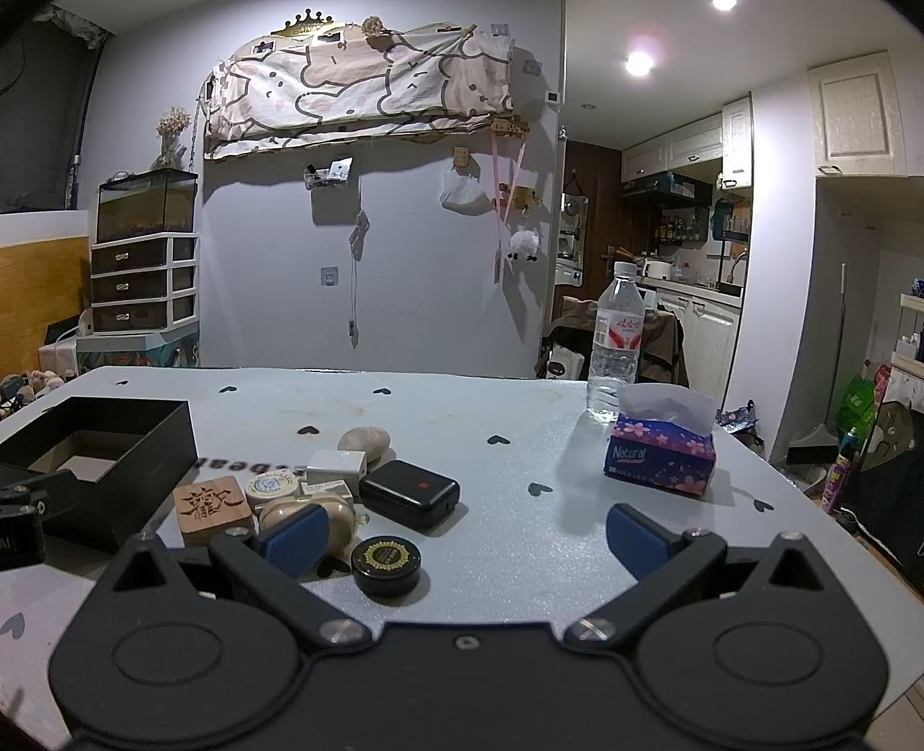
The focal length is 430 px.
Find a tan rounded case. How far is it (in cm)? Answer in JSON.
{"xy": [339, 521], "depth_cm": 29.0}
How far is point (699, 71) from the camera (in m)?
1.32
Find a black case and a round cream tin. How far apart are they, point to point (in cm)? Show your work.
Black case: at (410, 493), depth ≈ 34.7 cm
Round cream tin: at (271, 487), depth ≈ 34.6 cm
Offset across the image ≈ 12.7 cm
Depth offset = 34.7 - 34.6 = 0.1 cm
Total distance = sqrt(offset across the image^2 + depth offset^2) = sqrt(12.7^2 + 0.1^2) = 12.7 cm
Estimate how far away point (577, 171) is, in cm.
298.8
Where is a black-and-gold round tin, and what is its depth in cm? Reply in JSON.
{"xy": [385, 564], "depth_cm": 27.2}
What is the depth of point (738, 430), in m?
1.54
